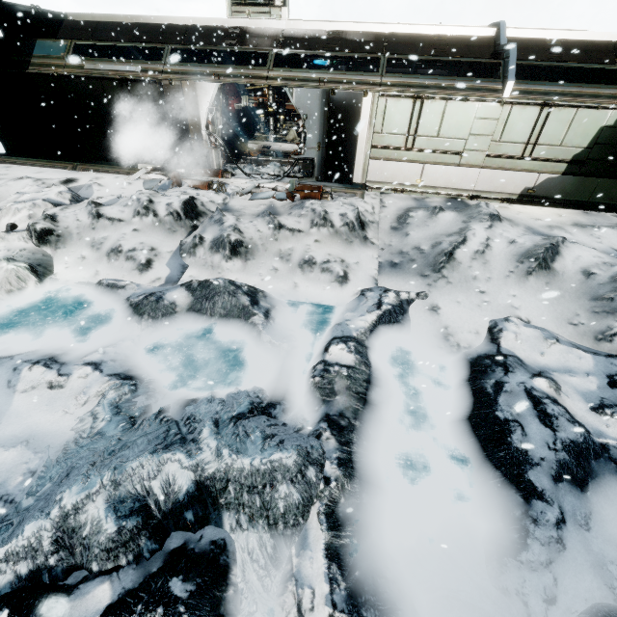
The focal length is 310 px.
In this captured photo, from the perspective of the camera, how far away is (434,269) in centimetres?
766

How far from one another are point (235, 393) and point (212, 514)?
1.73 meters

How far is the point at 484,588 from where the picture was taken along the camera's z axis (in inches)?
133

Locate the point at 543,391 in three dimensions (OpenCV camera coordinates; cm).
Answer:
(373, 132, 490)

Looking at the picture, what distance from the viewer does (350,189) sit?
10.5 meters

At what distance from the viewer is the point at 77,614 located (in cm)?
279

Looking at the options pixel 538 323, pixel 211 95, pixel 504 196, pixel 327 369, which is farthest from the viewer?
pixel 504 196

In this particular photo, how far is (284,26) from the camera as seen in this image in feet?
36.6

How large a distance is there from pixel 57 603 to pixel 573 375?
25.3 feet

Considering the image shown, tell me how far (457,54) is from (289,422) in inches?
495

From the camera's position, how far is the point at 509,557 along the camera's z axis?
11.6ft

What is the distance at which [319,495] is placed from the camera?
381cm

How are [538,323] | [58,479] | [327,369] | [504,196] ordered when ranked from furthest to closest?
[504,196] > [538,323] > [327,369] > [58,479]

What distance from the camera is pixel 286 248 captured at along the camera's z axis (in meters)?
8.08

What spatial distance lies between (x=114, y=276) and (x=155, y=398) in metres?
4.08

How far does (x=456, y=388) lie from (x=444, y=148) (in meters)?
8.11

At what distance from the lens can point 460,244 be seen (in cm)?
790

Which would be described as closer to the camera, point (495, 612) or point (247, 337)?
point (495, 612)

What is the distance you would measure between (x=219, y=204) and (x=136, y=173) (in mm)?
3792

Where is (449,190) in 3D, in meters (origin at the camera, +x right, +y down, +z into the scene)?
(4.86, -4.06, 10.61)

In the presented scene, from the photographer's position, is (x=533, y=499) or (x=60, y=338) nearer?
(x=533, y=499)

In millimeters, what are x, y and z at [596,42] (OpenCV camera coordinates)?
(9248, -8535, 9914)

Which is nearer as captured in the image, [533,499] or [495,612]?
[495,612]
